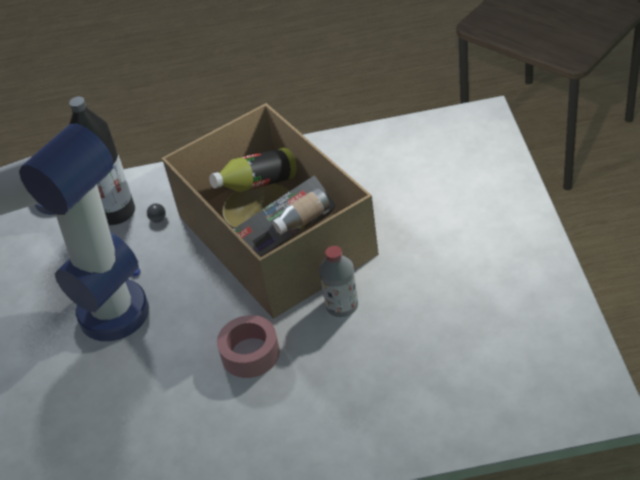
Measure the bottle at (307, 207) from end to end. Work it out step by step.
Physical size ≈ 11.6 cm
Endpoints: (275, 228), (325, 197)
Size in pixels = √((325 - 275)² + (228 - 197)²) = 59 px
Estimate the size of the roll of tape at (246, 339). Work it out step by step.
Physical size ≈ 12.2 cm
Endpoints: (241, 316), (256, 376)
Size in pixels = √((256 - 241)² + (376 - 316)²) = 62 px
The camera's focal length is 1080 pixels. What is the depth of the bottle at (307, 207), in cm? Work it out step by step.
Distance = focal length × physical size / size in pixels = 1080 × 11.6 / 59 = 212.3 cm
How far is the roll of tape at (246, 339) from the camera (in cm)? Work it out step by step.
Distance = focal length × physical size / size in pixels = 1080 × 12.2 / 62 = 212.5 cm
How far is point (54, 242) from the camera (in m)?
2.337
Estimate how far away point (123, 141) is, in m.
3.757
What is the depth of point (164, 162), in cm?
222.4
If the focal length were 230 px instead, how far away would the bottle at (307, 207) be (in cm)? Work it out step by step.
Distance = focal length × physical size / size in pixels = 230 × 11.6 / 59 = 45.2 cm
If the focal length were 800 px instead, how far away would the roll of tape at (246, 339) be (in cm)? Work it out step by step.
Distance = focal length × physical size / size in pixels = 800 × 12.2 / 62 = 157.4 cm
